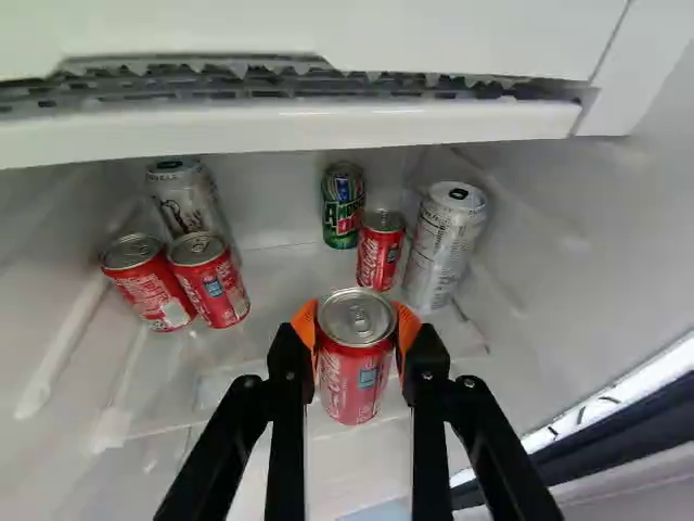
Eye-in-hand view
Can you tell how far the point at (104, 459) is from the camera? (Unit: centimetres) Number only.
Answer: 22
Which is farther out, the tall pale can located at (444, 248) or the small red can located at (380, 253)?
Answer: small red can
